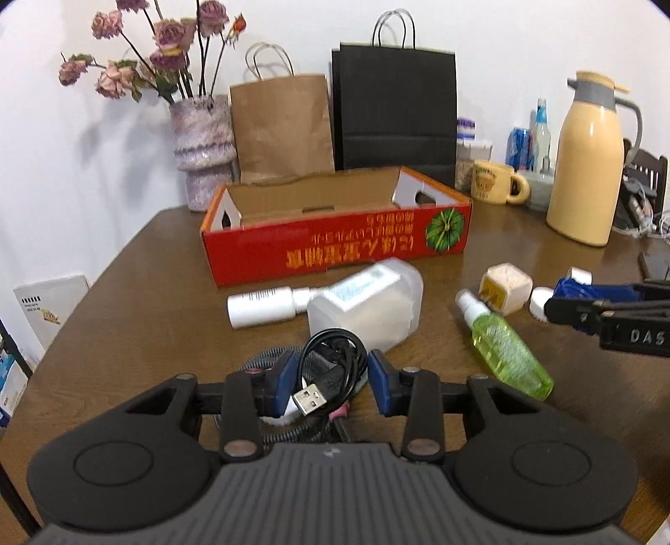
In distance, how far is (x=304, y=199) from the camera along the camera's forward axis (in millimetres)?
545

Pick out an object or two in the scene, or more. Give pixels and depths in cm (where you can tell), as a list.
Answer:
- coiled black USB cable [331,365]
- white bottle [260,306]: 27.6 cm
- translucent plastic container [369,310]: 21.4 cm
- open red cardboard box [335,247]: 35.3 cm
- brown table [147,302]: 32.8 cm
- braided grey cable [268,361]

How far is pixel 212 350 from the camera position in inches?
10.24

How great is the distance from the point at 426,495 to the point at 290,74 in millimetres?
741

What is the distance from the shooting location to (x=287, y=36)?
0.54 m

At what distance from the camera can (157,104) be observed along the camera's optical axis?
0.56m

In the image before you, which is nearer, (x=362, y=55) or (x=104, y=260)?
(x=362, y=55)

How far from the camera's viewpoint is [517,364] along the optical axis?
0.627 ft

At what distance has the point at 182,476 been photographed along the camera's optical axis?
0.05m

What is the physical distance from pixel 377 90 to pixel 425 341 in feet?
1.67

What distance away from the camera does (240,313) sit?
0.27 meters

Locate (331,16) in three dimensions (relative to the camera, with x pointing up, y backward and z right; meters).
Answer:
(0.591, -0.519, -0.005)

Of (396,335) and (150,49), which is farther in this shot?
(150,49)

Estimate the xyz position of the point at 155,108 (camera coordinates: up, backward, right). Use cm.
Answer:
(40.2, -56.7, -41.7)

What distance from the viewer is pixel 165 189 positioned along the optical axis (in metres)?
0.67

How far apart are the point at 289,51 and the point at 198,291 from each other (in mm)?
564

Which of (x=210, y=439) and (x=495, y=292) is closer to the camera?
(x=210, y=439)

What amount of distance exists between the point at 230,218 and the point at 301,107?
30.2 cm
